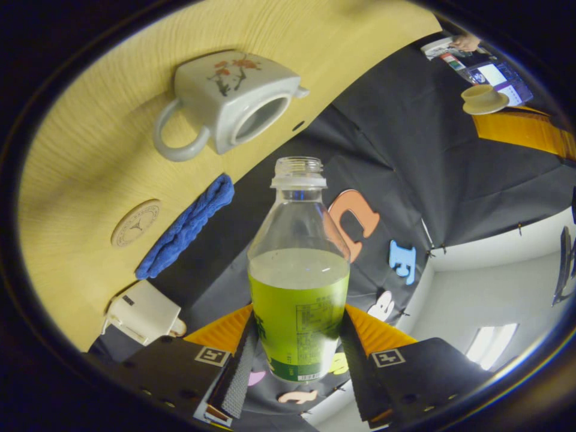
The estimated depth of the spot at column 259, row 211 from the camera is 67.6 centimeters.
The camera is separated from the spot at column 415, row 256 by 119.0 centimeters.
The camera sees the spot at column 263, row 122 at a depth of 10.6 centimeters.
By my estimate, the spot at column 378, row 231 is 97.7 centimeters from the camera.
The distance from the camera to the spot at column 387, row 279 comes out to 99.6 centimeters.
